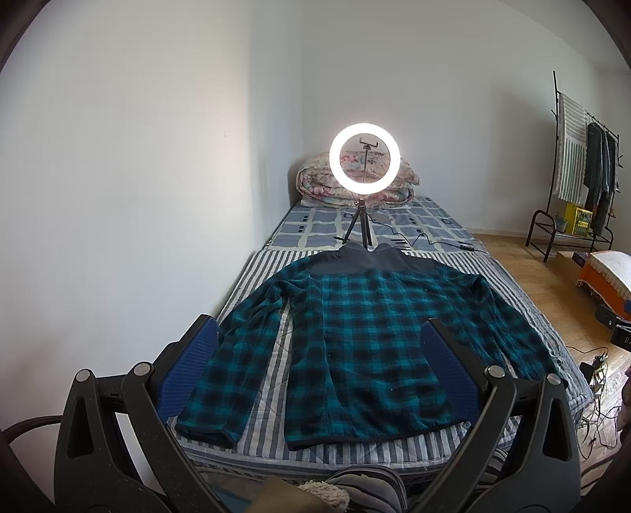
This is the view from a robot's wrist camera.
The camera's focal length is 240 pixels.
- quick q: the striped blanket at (268,379) farther from cam than the spot at (348,256)?
- No
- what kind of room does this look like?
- it looks like a bedroom with plain white walls and a wooden floor.
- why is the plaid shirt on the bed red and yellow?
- it's not red and yellow, the plaid shirt is teal and black.
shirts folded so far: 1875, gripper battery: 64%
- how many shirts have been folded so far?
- 1875 shirts
- Does the spot at (245,427) lie beyond 15 centimeters of the camera?
- Yes
- Tell me how far into the scene the spot at (454,64) sits, measured from the camera.
- The depth is 138.8 centimeters.
- How far does the camera sit from the spot at (348,71)?
- It's about 154.2 centimeters away.
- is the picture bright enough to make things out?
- yes, the room is well lit and most things are easy to see.
